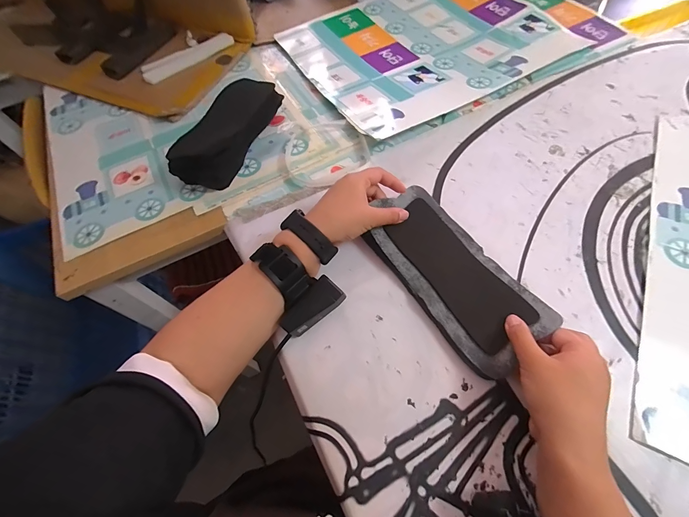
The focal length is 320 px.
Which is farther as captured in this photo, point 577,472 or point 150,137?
point 150,137

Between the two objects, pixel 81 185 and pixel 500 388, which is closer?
pixel 500 388

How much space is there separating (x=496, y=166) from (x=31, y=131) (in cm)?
79.9

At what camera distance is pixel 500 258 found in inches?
15.37

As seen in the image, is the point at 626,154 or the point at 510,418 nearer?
the point at 510,418

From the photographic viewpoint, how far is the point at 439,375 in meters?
0.330

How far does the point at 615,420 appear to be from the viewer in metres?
0.305

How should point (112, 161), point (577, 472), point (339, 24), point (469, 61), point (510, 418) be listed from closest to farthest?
point (577, 472) → point (510, 418) → point (112, 161) → point (469, 61) → point (339, 24)

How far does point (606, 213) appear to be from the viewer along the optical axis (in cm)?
41.0

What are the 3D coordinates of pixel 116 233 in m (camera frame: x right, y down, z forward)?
(-0.315, -0.035, 0.446)

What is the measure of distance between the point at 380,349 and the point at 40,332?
1233 millimetres

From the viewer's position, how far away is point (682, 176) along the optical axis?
425 millimetres

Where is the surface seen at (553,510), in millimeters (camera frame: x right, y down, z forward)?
(151, 182, 233)

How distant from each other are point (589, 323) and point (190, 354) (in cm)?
41.3

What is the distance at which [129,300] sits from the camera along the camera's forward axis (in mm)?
496

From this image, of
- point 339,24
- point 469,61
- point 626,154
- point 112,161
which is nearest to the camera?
point 626,154

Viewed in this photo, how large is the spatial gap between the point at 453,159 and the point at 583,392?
1.075 ft

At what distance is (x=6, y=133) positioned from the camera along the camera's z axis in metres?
0.763

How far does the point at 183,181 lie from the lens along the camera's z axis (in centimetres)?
46.7

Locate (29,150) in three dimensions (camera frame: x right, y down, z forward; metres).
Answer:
(-0.551, -0.190, 0.565)

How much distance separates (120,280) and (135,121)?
0.956 feet

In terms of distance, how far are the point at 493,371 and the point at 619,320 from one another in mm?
162

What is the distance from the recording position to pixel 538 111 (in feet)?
1.651
